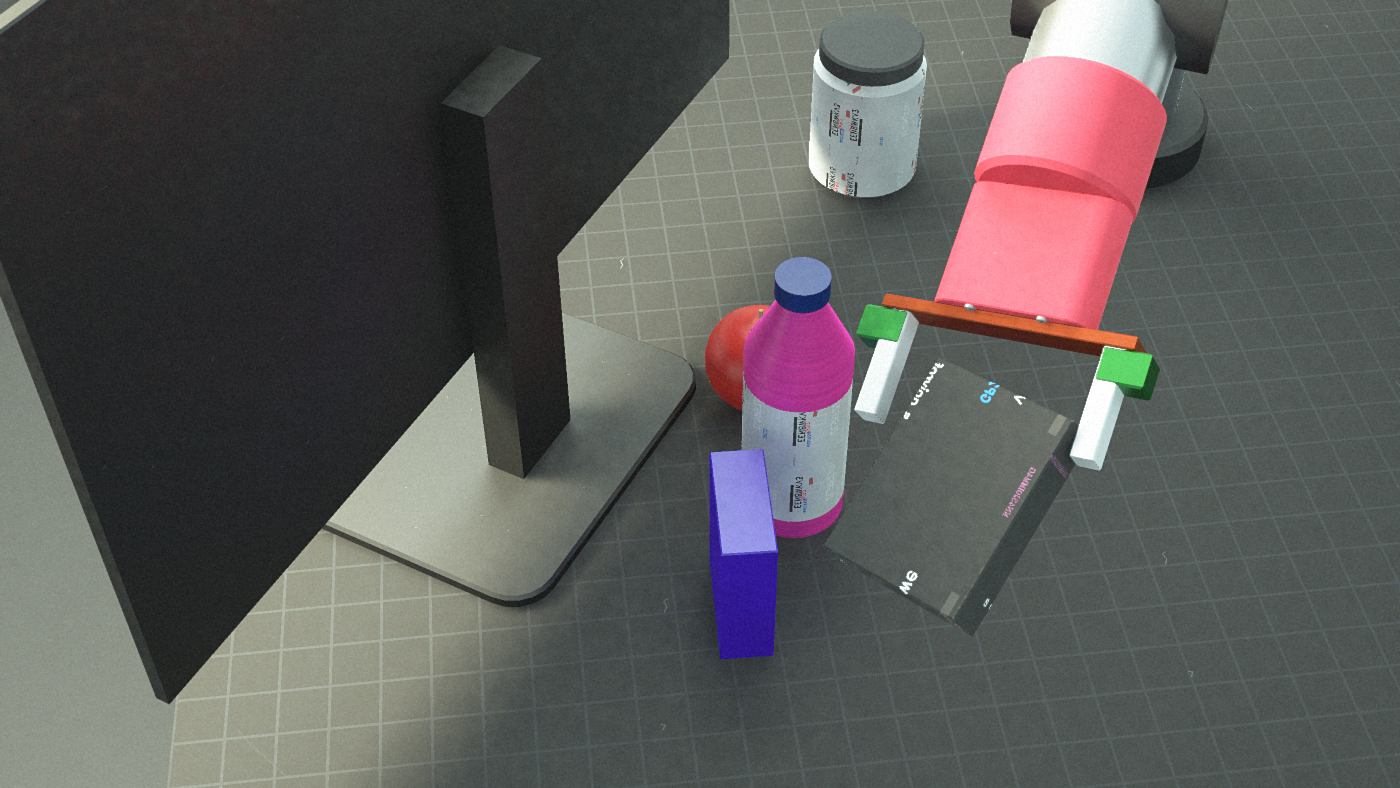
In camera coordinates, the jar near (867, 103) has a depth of 120.6 centimetres.
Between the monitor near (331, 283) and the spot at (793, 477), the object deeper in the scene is the spot at (793, 477).
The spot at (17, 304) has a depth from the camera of 66.8 centimetres.
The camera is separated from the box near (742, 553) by 93.2 centimetres.
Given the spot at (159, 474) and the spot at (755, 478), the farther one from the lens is the spot at (755, 478).
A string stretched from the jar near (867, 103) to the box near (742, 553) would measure 40.0 centimetres.
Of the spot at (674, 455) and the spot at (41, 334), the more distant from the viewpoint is the spot at (674, 455).
